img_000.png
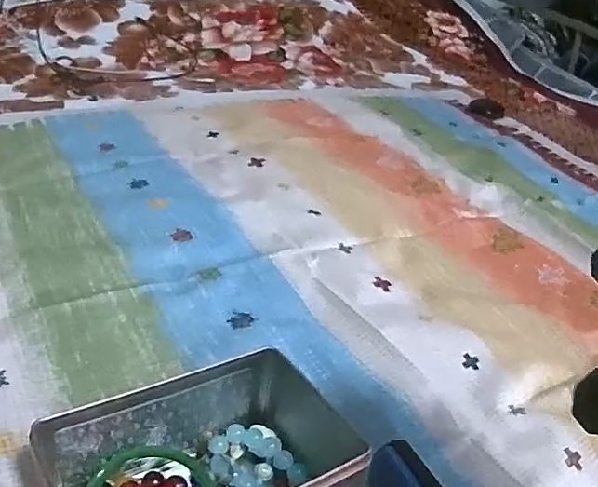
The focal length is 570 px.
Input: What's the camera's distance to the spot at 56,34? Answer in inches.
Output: 38.0 inches
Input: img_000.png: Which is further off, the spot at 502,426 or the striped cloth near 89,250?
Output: the striped cloth near 89,250
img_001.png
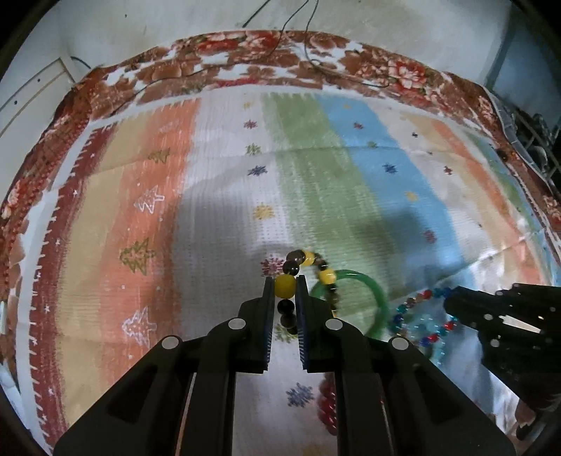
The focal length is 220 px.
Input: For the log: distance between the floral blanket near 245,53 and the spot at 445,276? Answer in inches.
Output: 28.4 inches
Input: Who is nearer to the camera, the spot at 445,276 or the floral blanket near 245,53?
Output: the spot at 445,276
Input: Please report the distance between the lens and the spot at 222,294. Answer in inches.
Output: 6.8 inches
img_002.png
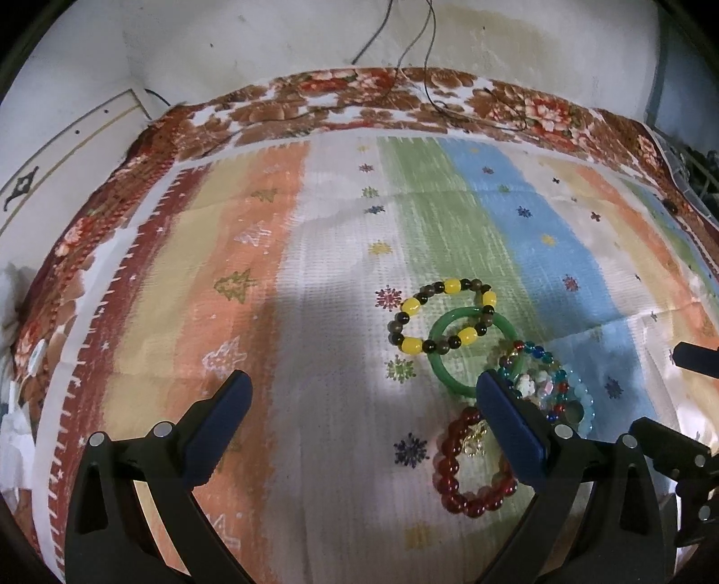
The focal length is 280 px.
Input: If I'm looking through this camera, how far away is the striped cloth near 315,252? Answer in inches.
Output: 10.0 inches
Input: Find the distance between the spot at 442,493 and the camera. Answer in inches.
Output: 5.2 inches
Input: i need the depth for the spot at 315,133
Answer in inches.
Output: 17.7 inches
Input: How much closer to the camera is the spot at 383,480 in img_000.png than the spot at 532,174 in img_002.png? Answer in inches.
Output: 10.3 inches
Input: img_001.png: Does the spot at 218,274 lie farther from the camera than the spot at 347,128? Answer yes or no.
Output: no
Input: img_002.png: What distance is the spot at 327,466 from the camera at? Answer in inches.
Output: 5.7 inches
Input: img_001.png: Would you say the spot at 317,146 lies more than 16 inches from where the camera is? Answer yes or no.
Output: no
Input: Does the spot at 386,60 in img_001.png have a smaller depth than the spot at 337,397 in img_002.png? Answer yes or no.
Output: no
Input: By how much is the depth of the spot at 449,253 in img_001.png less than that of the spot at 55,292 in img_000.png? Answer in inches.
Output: 8.0 inches
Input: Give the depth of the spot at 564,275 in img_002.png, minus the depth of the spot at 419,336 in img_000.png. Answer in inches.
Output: -8.5 inches
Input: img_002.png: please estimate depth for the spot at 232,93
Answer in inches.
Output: 25.1 inches
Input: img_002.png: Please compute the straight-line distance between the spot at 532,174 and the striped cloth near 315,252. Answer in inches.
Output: 15.1 inches
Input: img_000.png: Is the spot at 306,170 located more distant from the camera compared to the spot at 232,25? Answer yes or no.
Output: no
